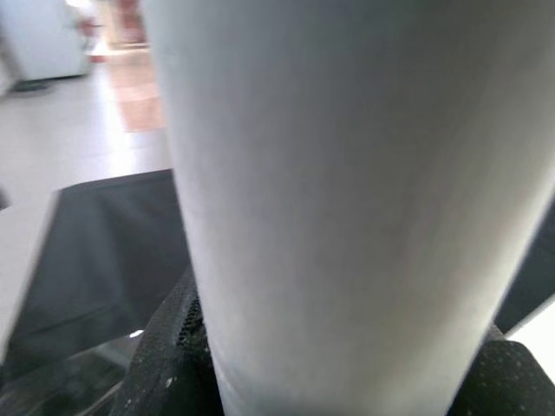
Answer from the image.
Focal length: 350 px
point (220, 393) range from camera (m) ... 0.07
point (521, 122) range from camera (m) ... 0.04
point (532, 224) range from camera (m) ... 0.05
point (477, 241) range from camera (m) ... 0.05
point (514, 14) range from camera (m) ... 0.04
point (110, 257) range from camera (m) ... 0.30
